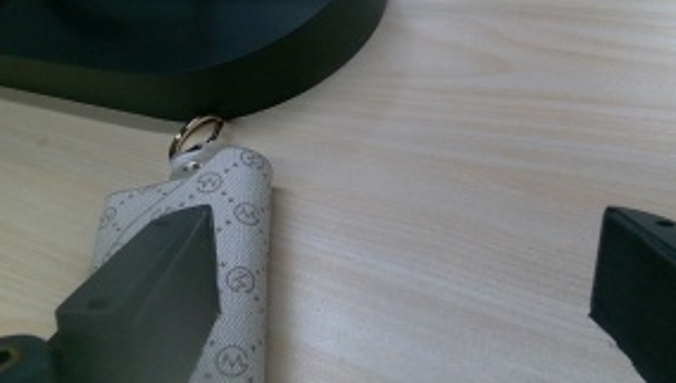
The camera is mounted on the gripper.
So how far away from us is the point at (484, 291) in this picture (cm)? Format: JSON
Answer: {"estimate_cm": 15.6}
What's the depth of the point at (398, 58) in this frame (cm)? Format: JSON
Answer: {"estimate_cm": 22.8}
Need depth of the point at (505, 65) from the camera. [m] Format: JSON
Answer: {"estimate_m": 0.209}
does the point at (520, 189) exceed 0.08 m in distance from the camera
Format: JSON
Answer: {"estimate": true}
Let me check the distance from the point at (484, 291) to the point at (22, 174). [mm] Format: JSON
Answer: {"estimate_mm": 217}
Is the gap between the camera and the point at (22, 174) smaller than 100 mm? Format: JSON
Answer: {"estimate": false}
